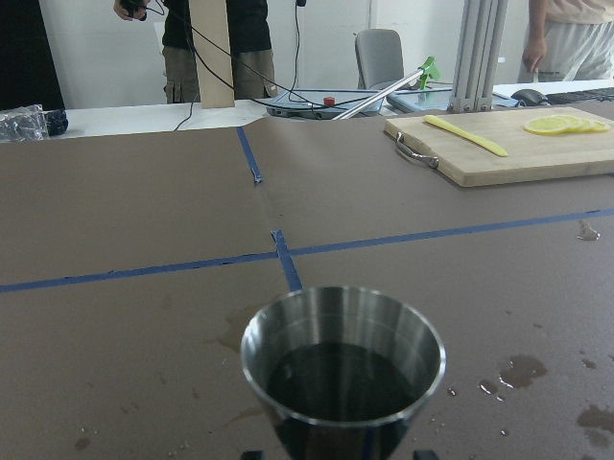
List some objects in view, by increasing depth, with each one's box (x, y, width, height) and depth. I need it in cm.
1. wooden cutting board: [385, 107, 229, 80], 52.0 cm
2. yellow knife: [423, 115, 85, 42], 53.5 cm
3. yellow lemon slice: [523, 116, 47, 19], 61.2 cm
4. yellow lemon slice: [588, 120, 23, 12], 62.1 cm
5. clear plastic bag: [0, 104, 49, 38], 90.1 cm
6. black computer mouse: [511, 88, 39, 18], 125.2 cm
7. gray chair: [355, 29, 49, 61], 208.2 cm

